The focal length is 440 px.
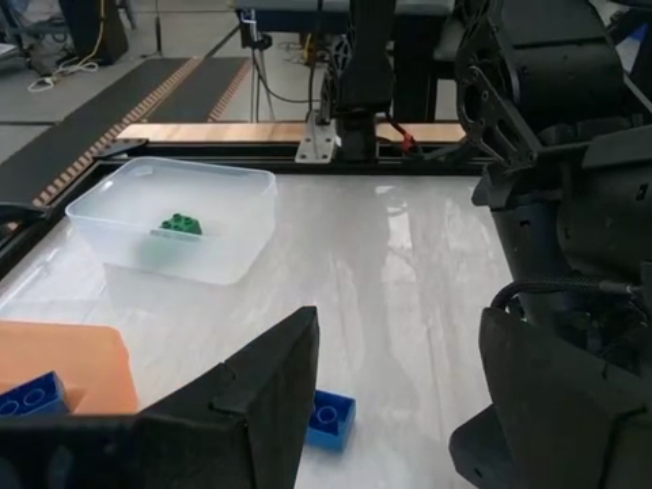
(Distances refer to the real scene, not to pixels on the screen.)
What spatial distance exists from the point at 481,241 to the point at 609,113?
11.67 inches

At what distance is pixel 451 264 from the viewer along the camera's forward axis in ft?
1.491

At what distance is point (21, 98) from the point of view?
11.178 ft

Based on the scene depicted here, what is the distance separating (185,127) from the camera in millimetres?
778

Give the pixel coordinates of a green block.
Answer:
(181, 224)

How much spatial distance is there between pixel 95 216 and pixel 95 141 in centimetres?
257.9

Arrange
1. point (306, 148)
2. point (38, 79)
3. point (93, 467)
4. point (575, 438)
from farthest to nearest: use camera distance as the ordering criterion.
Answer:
point (38, 79), point (306, 148), point (575, 438), point (93, 467)

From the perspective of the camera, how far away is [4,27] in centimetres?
402.0

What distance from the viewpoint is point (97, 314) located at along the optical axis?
0.432 m

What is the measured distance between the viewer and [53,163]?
2537 mm

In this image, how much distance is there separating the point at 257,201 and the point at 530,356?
39.9 centimetres

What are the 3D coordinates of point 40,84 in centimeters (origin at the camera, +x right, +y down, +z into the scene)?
(-224.5, -125.9, 364.0)

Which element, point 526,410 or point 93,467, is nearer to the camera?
point 93,467

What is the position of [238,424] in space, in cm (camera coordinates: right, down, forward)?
(-1.1, 2.3, 5.7)

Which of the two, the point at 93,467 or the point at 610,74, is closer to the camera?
the point at 93,467

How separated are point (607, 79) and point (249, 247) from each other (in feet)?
1.147

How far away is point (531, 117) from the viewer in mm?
194

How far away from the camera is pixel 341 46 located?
51.3 cm
